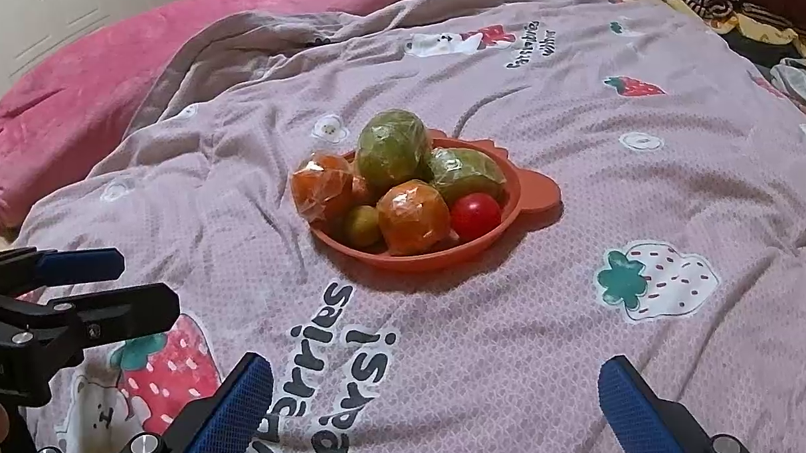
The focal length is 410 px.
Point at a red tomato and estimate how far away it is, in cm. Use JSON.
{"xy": [476, 216], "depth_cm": 22.4}
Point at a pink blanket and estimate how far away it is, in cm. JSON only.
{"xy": [118, 73], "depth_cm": 38.3}
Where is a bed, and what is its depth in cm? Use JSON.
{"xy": [739, 129], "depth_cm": 28.3}
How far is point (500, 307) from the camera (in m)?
0.20
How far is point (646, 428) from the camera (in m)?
0.08
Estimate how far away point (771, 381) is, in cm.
14.3
